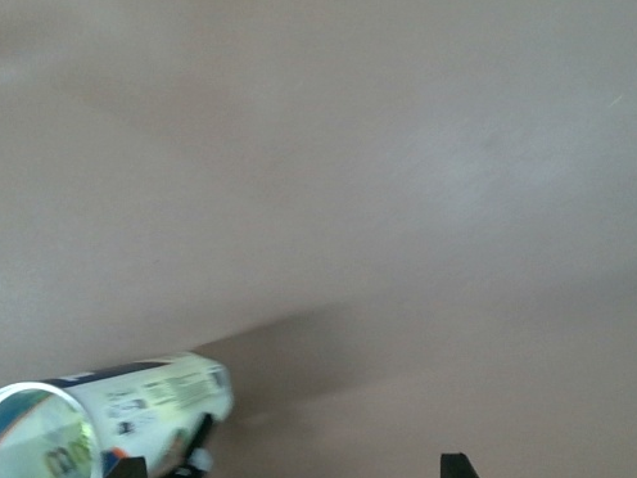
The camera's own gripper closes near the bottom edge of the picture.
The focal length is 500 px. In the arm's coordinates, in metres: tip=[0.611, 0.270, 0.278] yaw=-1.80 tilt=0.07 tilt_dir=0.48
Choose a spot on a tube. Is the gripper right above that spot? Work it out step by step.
Tube: pixel (108, 410)
Spot straight below the gripper: (327, 328)
Error right in the image ≈ -0.106 m
Error up in the image ≈ -0.011 m
Image right, in the arm's axes = (cos(yaw), sin(yaw)) = (cos(-1.80), sin(-1.80)) = (-0.227, -0.974)
Image up, in the arm's axes = (-sin(yaw), cos(yaw)) = (0.974, -0.227)
Move = error right * image right + error up * image up = -0.106 * (-0.227, -0.974) + (-0.011) * (0.974, -0.227) = (0.013, 0.106) m
Target = tip + move = (0.611, 0.270) + (0.013, 0.106) = (0.624, 0.376) m
Length of the move = sqrt(0.013^2 + 0.106^2) = 0.107 m
Lined up (within 0.02 m)? 0.107 >= 0.02, so no
